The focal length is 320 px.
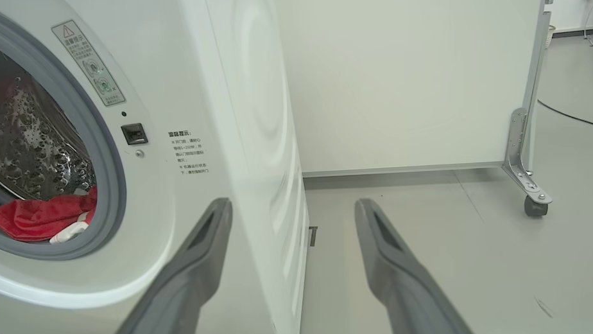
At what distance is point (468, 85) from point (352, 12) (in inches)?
13.63

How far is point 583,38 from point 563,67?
3.015ft

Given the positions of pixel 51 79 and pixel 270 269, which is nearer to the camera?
pixel 51 79

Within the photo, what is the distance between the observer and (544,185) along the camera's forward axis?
3.043 ft

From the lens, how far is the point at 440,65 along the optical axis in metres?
0.83

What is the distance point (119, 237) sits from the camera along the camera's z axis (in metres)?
0.38

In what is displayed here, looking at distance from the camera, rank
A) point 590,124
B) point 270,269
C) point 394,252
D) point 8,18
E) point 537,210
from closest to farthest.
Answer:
point 394,252
point 8,18
point 270,269
point 537,210
point 590,124

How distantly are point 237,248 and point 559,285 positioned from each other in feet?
2.19

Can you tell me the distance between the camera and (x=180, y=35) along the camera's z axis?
0.26 metres

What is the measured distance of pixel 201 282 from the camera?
3.05 inches

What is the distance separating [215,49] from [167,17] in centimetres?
5.2

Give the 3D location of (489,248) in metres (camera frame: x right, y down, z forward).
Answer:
(0.445, 0.189, 0.735)

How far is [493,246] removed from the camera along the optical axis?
29.20 inches

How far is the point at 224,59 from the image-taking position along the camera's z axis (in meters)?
0.32

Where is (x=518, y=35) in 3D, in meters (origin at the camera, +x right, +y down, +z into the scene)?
(0.511, -0.305, 0.784)

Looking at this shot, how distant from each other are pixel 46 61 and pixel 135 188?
0.14m

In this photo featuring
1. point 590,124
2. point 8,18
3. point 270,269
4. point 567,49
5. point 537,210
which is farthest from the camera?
point 567,49

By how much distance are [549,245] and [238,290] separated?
733 millimetres

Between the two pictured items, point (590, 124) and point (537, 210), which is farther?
point (590, 124)

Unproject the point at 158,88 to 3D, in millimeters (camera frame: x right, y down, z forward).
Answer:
(-121, -67, 274)

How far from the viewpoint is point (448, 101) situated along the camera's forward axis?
86.5 cm

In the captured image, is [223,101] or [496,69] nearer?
[223,101]

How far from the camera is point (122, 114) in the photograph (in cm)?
30.3
